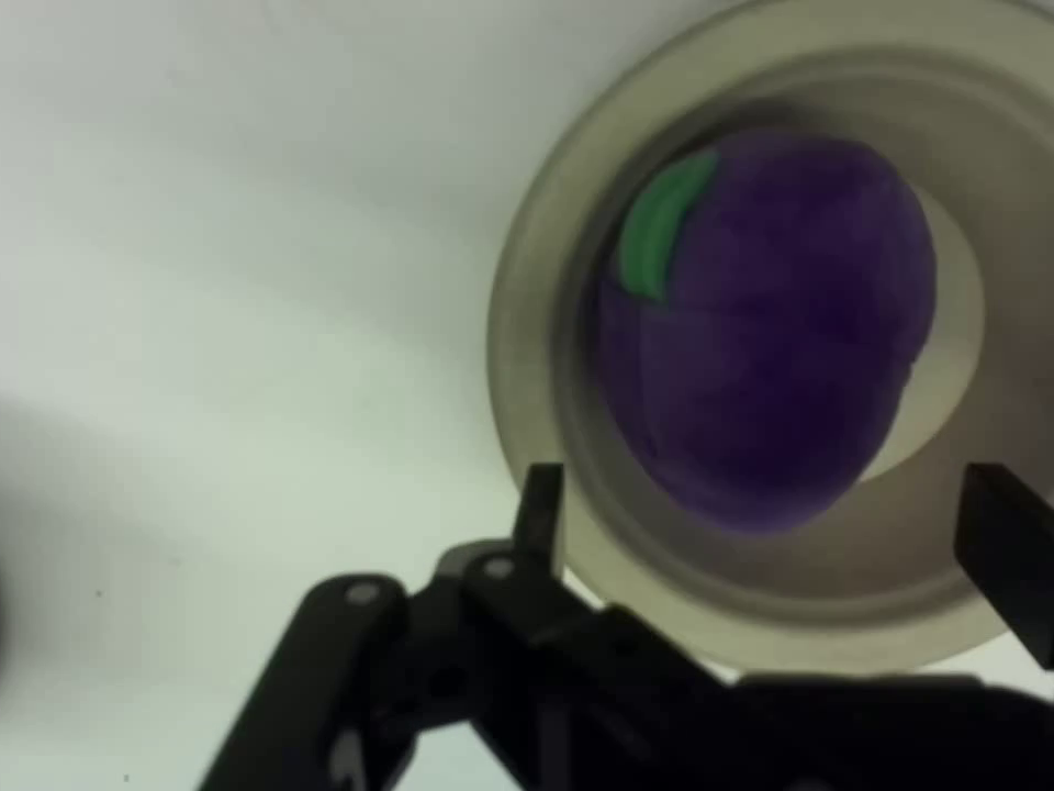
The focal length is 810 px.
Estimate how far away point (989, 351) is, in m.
0.21
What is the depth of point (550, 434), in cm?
18.2
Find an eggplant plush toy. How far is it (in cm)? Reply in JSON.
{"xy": [774, 331], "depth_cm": 13.3}
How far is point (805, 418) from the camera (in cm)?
13.8
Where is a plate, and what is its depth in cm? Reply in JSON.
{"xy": [522, 341], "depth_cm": 17.8}
